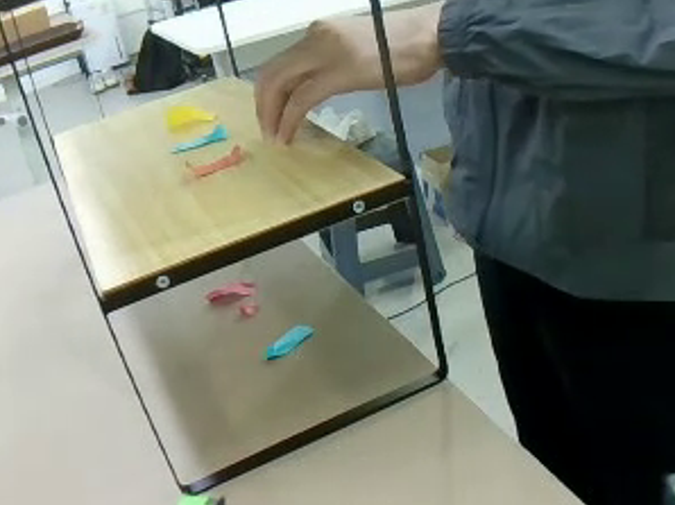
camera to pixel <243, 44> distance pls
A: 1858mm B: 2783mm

A

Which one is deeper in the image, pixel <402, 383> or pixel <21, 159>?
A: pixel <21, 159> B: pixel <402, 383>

A

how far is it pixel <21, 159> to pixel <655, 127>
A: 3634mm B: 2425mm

A

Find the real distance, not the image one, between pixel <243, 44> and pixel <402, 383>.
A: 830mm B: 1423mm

B

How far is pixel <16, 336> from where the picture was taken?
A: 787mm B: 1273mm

A

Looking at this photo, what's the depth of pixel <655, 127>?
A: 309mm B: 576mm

B

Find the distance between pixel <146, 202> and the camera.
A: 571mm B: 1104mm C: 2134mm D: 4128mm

A

